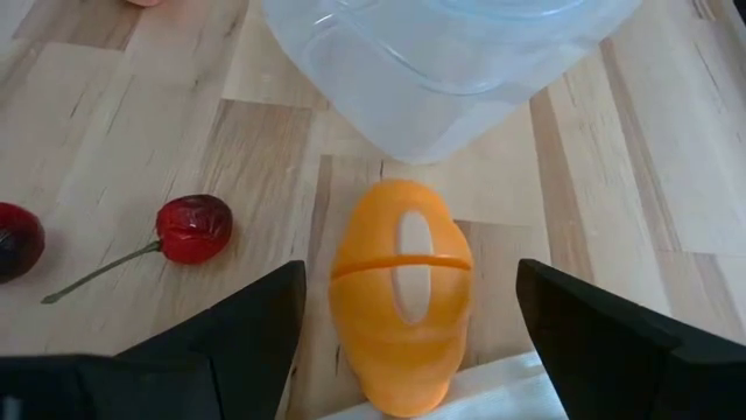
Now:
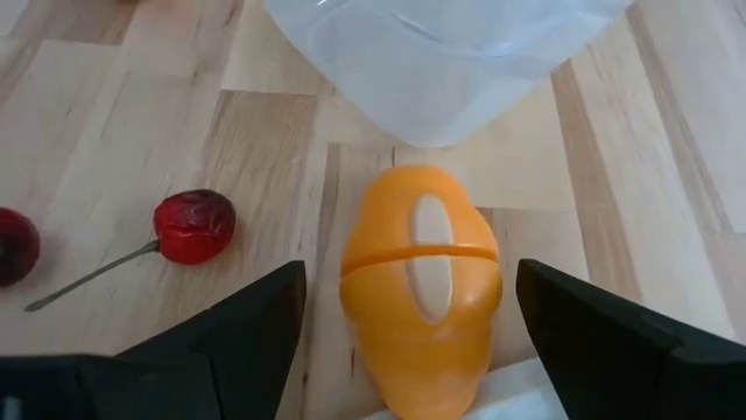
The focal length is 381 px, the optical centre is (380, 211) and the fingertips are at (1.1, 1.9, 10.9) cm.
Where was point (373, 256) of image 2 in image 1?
[361, 263]
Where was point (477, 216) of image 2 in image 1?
[455, 230]
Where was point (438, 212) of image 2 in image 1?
[421, 226]
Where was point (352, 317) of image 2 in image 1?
[339, 318]
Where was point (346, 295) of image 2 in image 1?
[334, 298]
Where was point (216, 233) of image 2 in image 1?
[215, 236]
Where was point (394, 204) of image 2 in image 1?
[381, 217]
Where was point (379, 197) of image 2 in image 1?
[368, 209]
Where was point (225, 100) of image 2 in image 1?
[225, 109]
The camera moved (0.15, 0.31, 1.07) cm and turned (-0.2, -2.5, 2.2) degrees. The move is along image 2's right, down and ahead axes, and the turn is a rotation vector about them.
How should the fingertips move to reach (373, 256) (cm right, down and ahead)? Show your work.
Match in image 1: (361, 263)
Lens distortion: small
Corrected for the turn = (361, 263) rotated by (0.2, 2.5, -2.2) degrees = (380, 262)
Disparity in x = 380 - 373 = 7 px, too small to triangulate
Depth: about 9.2 cm
Right of the camera = (x - centre x) * depth / focal length = (373 - 380) * 9.2 / 381 = -0.2 cm
Down from the camera = (y - centre y) * depth / focal length = (256 - 211) * 9.2 / 381 = 1.1 cm
From the fingertips = (right, down, depth) - fingertips = (-0.2, 1.1, 9.2) - (1.1, 1.9, 10.9) = (-1.3, -0.8, -1.7) cm
Between the fingers? maybe
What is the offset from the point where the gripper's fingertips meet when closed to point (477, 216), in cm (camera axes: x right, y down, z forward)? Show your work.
Match in image 1: (455, 230)
Lens distortion: small
Corrected for the turn = (455, 230) rotated by (0.2, 2.5, -2.2) degrees = (473, 226)
Disparity in y = 226 - 216 = 10 px
Pixels from centre = 226 - 211 = 15 px
Depth = (focal length * move down - pixels from centre * move ahead) / disparity = (381 * 0.31 - 15 * 1.07) / 10 = (118.11 - 16.05) / 10 = 102.06 / 10 = 10.2 cm
Right of the camera = (x - centre x) * depth / focal length = (477 - 380) * 10.2 / 381 = 2.6 cm
Down from the camera = (y - centre y) * depth / focal length = (216 - 211) * 10.2 / 381 = 0.1 cm
From the fingertips = (right, down, depth) - fingertips = (2.6, 0.1, 10.2) - (1.1, 1.9, 10.9) = (1.5, -1.8, -0.7) cm
Between the fingers? no
